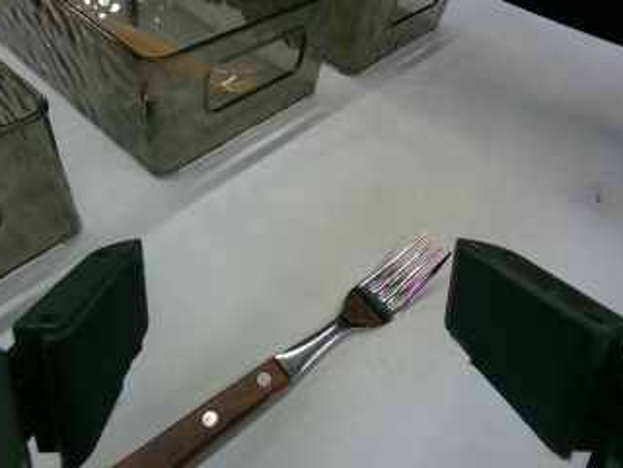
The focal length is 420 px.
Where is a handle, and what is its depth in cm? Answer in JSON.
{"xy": [197, 431], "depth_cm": 16.2}
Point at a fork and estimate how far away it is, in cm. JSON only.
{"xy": [378, 299], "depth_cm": 21.5}
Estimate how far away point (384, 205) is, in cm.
25.9
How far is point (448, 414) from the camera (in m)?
0.185
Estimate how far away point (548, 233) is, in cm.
26.0
